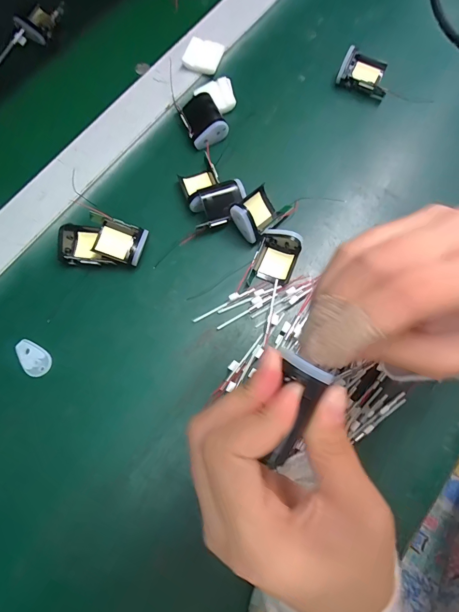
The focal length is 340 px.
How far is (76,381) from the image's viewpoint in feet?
0.940

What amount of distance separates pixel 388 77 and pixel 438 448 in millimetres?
486

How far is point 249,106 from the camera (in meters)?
0.353

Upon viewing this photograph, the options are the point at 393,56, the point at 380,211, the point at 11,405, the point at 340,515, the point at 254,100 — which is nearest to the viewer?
the point at 340,515

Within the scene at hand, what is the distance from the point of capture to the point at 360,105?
350 mm

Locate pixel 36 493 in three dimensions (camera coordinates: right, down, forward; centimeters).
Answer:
(-14.8, 14.5, 26.2)

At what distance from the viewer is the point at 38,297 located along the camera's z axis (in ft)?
0.989

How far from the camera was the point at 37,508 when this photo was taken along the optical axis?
259 millimetres

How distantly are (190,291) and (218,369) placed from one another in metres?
0.073

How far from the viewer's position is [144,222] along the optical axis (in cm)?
31.9

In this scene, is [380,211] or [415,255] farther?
[380,211]

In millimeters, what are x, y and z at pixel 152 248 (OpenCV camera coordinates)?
(-71, -53, 313)

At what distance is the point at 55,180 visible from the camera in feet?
1.090

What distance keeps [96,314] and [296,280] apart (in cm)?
17.8

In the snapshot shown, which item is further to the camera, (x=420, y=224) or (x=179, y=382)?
(x=179, y=382)

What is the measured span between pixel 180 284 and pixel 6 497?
0.213 meters

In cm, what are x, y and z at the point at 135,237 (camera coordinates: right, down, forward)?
(-8.4, -6.1, 30.5)

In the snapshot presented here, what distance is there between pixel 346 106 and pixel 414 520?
1.241ft

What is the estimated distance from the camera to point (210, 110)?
1.067ft

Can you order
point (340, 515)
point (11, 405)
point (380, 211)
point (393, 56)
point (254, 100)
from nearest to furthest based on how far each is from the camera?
point (340, 515), point (11, 405), point (380, 211), point (254, 100), point (393, 56)

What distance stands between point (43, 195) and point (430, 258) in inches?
13.28

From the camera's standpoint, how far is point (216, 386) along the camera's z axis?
27.8 centimetres
